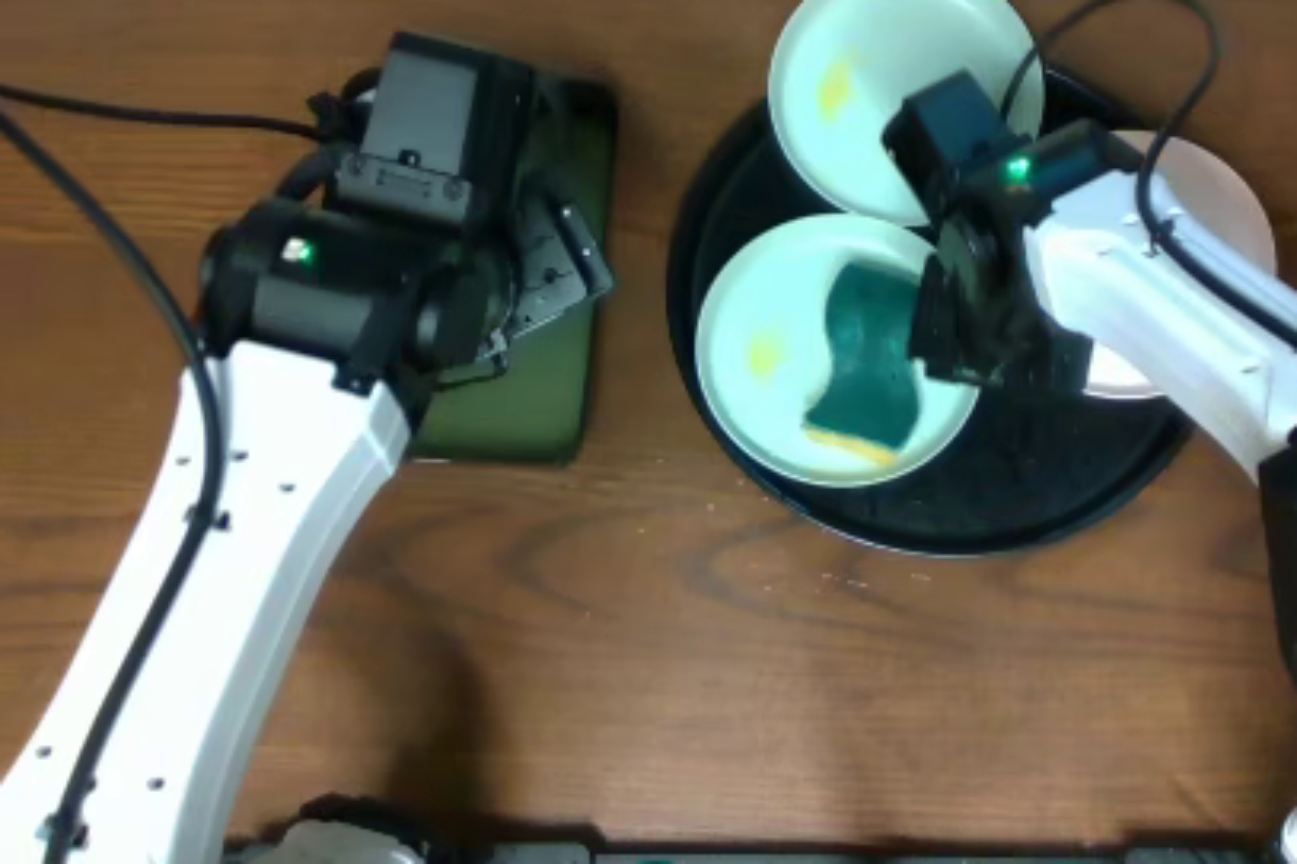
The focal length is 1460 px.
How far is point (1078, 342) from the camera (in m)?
0.811
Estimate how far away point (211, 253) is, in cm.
49.9
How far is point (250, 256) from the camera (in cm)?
48.4
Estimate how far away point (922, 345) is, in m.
0.816
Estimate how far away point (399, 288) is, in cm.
47.9
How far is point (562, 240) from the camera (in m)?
0.660
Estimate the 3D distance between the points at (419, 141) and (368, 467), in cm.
12.6
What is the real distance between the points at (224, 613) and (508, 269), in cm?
23.0
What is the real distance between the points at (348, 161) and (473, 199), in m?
0.048
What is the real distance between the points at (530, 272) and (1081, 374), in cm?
32.1
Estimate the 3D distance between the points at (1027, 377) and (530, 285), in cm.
29.5
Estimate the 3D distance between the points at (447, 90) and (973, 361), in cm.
37.9
